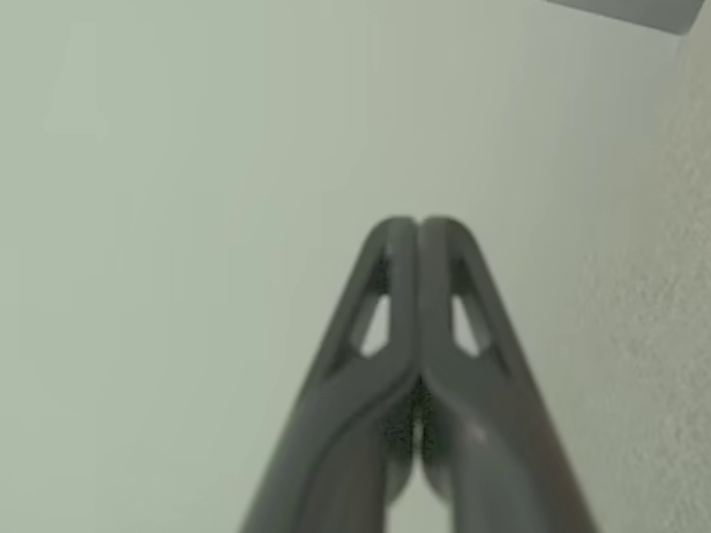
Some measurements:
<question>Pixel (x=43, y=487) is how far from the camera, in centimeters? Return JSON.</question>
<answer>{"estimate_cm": 113.6}</answer>
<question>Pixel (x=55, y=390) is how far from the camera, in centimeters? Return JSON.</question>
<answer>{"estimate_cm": 101.9}</answer>
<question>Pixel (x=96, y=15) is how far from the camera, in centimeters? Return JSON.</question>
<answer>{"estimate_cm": 72.3}</answer>
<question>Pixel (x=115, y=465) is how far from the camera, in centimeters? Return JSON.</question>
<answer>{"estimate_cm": 109.6}</answer>
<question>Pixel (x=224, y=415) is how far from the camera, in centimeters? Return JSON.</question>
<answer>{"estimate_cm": 103.1}</answer>
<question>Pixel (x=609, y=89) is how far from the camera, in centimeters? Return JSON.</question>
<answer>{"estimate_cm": 72.9}</answer>
